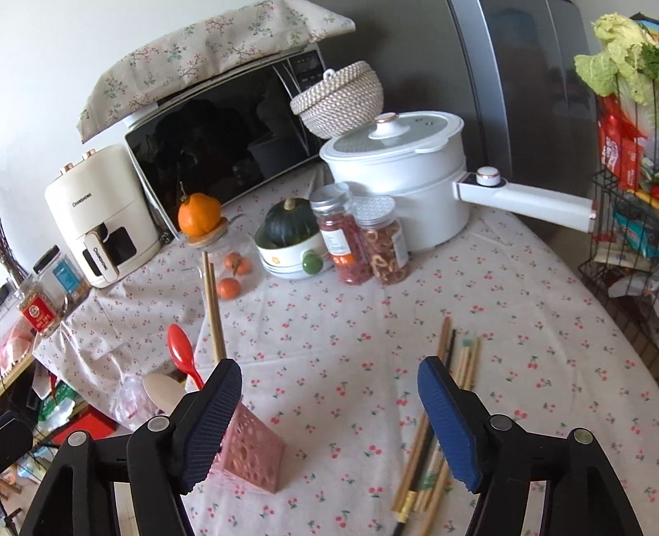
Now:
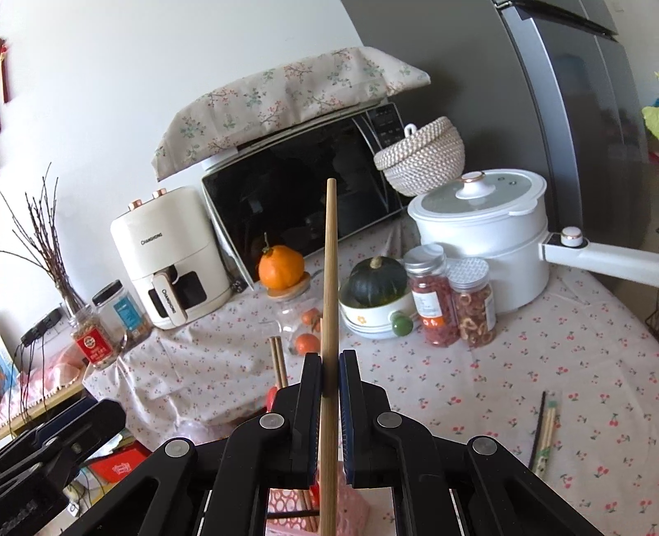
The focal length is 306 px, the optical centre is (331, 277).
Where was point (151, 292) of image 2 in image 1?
[85, 252]
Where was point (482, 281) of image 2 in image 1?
[387, 218]
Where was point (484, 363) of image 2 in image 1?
[396, 300]
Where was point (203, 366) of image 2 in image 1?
[139, 320]
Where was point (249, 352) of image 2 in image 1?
[180, 301]
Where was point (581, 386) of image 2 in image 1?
[497, 325]
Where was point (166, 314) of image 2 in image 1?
[99, 272]
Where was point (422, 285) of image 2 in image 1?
[329, 223]
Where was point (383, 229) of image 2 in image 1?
[306, 173]
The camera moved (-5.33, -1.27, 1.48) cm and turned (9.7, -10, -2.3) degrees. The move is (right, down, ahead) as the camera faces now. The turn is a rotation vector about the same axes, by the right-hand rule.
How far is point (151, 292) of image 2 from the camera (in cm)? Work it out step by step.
Match in image 1: (85, 252)
Lens distortion: too large to triangulate
Depth by eye ≈ 60.9 cm
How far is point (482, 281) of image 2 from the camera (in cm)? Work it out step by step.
Match in image 1: (387, 218)
Lens distortion: too large to triangulate
Depth by eye ≈ 35.8 cm
